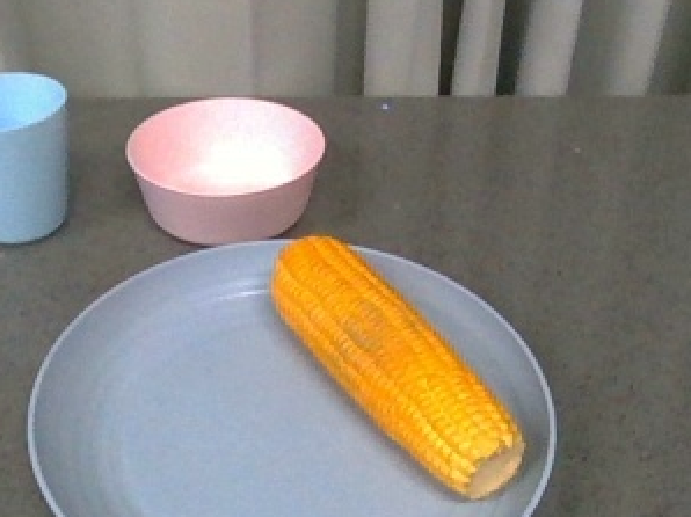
(1) Is the surface at 214,270 nearer the camera than the surface at 144,413 is?
Solution: No
(2) Is the surface at 448,219 nearer the camera than the surface at 307,288 is?
Solution: No
(3) Is the surface at 615,420 nearer the camera than the surface at 520,35 is?
Solution: Yes
(4) how far the surface at 214,270 from the surface at 144,413
Use cm. Number only.
Solution: 9.5
(5) what is distance of the surface at 321,413 to the camera
Use cm. Number only.
Solution: 43.0
